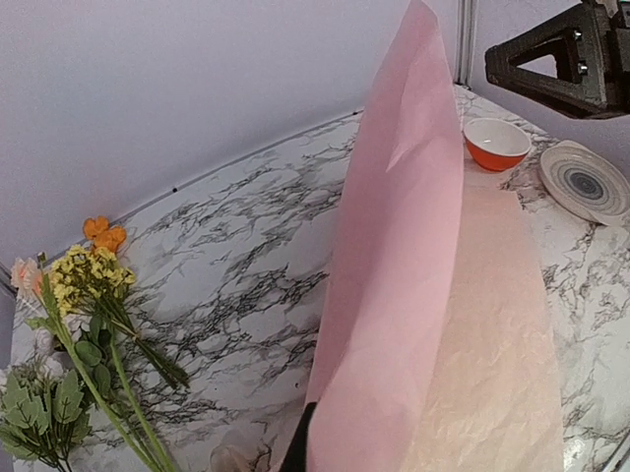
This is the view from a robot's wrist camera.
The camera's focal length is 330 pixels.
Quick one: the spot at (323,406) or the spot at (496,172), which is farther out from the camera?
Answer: the spot at (496,172)
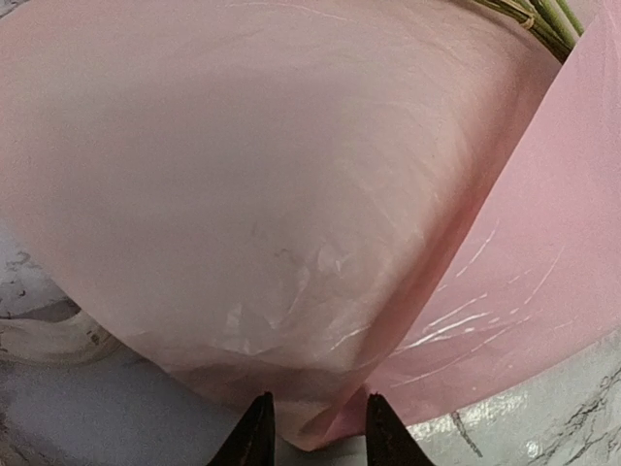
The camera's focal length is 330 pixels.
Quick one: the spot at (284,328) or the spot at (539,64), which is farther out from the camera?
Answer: the spot at (539,64)
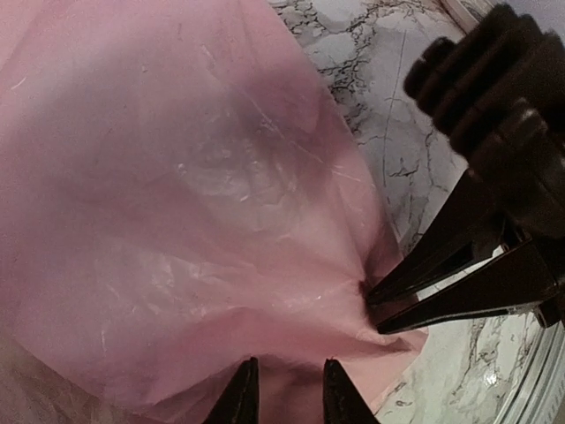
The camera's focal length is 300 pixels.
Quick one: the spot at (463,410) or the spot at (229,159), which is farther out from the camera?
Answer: the spot at (463,410)
